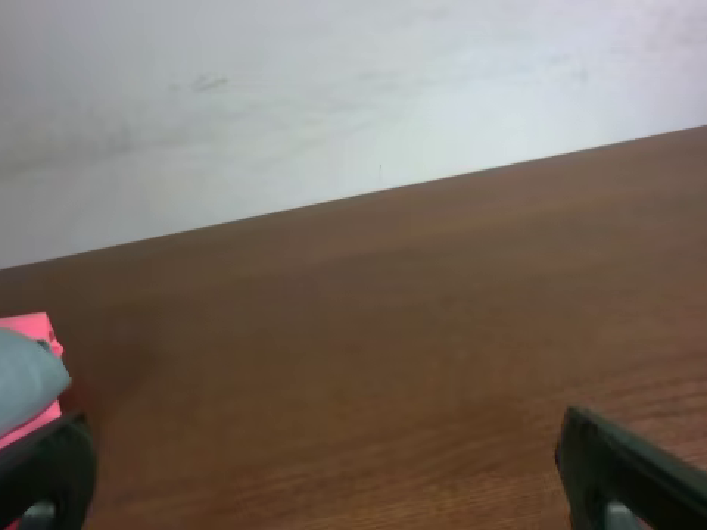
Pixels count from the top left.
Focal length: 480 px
Can you tell if pixel x=12, y=417 is closer to the camera than pixel x=670, y=464? (Y/N) N
How far back from the lens is pixel x=114, y=423? approx. 33.4 centimeters
Give the depth of pixel x=360, y=256 relative to the camera. approx. 49.0 centimeters
What's the depth to pixel x=115, y=31? approx. 48.9 centimeters
Along the viewing direction, how far away is pixel x=581, y=265? approx. 42.7 centimeters
